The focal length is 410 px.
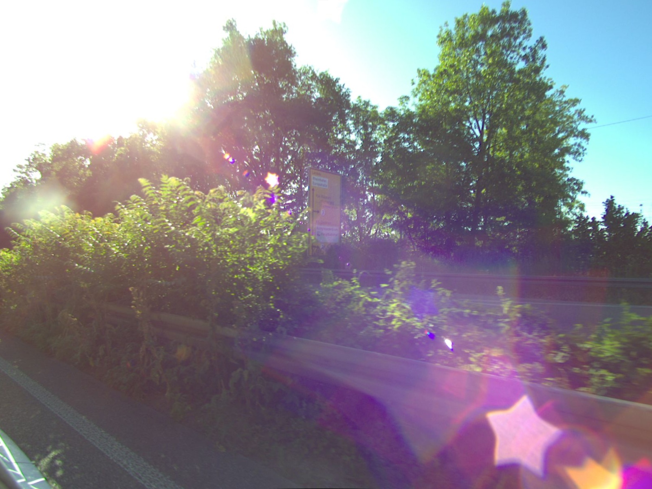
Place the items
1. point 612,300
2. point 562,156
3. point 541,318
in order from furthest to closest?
point 562,156
point 612,300
point 541,318

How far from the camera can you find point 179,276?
4848 mm

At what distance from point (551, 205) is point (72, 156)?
4967cm

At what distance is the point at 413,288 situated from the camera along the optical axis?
3.42 metres

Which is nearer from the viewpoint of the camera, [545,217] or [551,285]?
[551,285]

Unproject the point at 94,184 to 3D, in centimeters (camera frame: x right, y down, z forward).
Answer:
(-2700, -680, 4744)

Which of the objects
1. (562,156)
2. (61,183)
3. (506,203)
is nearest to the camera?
(506,203)

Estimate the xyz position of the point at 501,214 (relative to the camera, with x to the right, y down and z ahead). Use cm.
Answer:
(1054, -173, 2446)

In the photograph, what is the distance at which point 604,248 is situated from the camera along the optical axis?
51.3 ft

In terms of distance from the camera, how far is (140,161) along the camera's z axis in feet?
119

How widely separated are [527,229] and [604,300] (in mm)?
11644

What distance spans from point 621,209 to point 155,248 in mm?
17345

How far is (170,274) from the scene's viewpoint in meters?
4.69

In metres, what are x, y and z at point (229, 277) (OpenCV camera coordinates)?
(-1.13, 0.38, 4.76)

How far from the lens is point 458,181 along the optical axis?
83.1 ft

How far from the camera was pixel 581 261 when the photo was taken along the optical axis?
1568cm

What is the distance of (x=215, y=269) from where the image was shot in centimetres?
428

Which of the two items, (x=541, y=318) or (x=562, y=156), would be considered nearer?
(x=541, y=318)

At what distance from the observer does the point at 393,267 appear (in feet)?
12.3

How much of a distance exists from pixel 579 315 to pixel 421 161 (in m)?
15.6

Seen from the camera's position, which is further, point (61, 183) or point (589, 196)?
point (61, 183)

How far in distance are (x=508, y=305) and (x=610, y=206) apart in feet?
51.7

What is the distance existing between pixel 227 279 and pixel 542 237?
2358 centimetres
